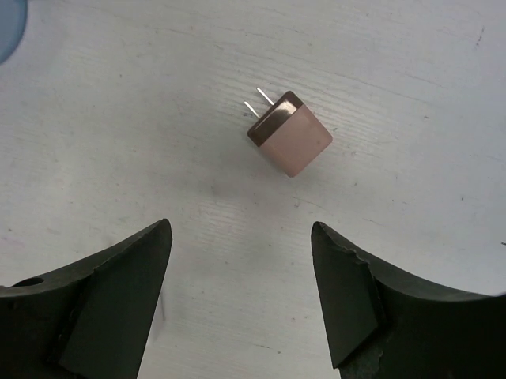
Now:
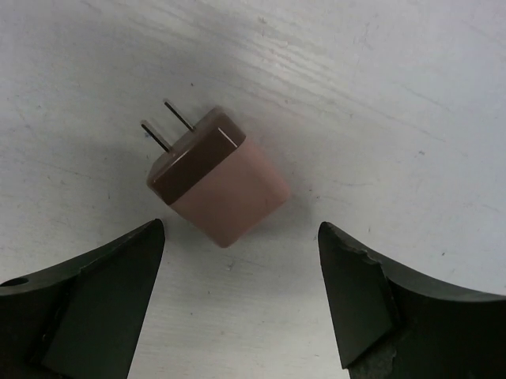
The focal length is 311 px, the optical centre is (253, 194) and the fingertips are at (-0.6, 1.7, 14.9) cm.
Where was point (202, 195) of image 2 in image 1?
[276, 140]
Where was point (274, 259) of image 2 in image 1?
[328, 201]
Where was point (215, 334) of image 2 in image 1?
[287, 265]
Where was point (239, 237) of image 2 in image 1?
[302, 168]
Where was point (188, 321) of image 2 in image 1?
[267, 252]
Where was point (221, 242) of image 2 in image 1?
[290, 173]
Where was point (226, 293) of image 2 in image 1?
[294, 229]
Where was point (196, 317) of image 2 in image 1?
[273, 248]
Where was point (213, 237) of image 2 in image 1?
[284, 170]
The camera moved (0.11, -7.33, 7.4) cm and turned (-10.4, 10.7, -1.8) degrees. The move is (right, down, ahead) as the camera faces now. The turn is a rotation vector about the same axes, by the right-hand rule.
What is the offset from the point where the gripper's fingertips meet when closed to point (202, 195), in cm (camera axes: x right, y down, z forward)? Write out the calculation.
Same point in image 1: (276, 140)
Lens distortion: small
With the camera's turn undone = (276, 140) rotated by (10.4, -10.7, 1.8) degrees = (220, 79)
Disparity in y = 79 - 195 = -116 px
Pixels from centre = 79 - 194 = -115 px
Depth = (focal length · move down - pixels from centre · move ahead) / disparity = (311 · (-7.33) - (-115) · 7.4) / (-116) = (-2279.63 - (-851)) / (-116) = -1428.63 / (-116) = 12.3 cm
Right of the camera = (x - centre x) · depth / focal length = (202 - 253) · 12.3 / 311 = -2.0 cm
Down from the camera = (y - centre y) · depth / focal length = (195 - 194) · 12.3 / 311 = 0.0 cm
Offset = (right, down, depth) - fingertips = (-2.0, 0.0, 12.3) - (-0.6, 1.7, 14.9) = (-1.4, -1.7, -2.6) cm
If I closed now, would that point be between the fingertips? no
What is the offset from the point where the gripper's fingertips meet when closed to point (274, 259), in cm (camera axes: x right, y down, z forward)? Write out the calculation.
Same point in image 1: (328, 201)
Lens distortion: small
With the camera's turn undone = (328, 201) rotated by (10.4, -10.7, 1.8) degrees = (270, 146)
Disparity in y = 146 - 259 = -113 px
Pixels from centre = 146 - 194 = -48 px
Depth = (focal length · move down - pixels from centre · move ahead) / disparity = (311 · (-7.33) - (-48) · 7.4) / (-113) = (-2279.63 - (-355.2)) / (-113) = -1924.43 / (-113) = 17.0 cm
Right of the camera = (x - centre x) · depth / focal length = (274 - 253) · 17.0 / 311 = 1.1 cm
Down from the camera = (y - centre y) · depth / focal length = (259 - 194) · 17.0 / 311 = 3.6 cm
Offset = (right, down, depth) - fingertips = (1.1, 3.6, 17.0) - (-0.6, 1.7, 14.9) = (1.7, 1.9, 2.1) cm
If I closed now, would that point be between the fingertips? no
